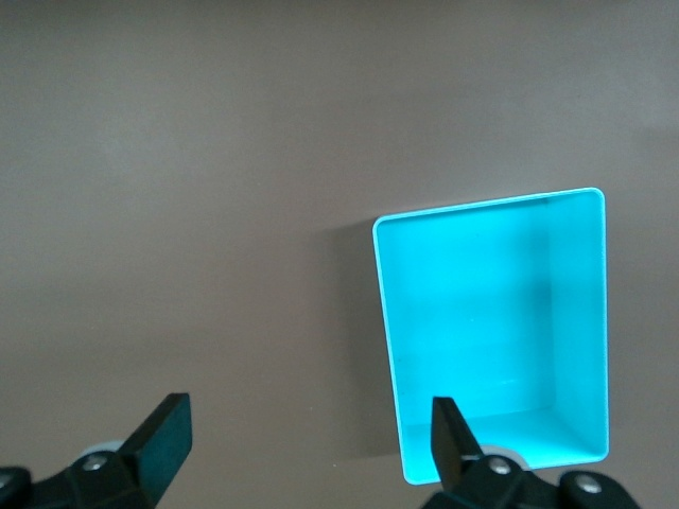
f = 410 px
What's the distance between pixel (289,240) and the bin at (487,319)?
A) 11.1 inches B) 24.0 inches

A)

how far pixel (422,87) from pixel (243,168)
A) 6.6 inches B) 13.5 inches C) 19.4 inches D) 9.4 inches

D)

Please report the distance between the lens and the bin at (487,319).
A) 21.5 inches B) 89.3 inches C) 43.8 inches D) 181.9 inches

A)

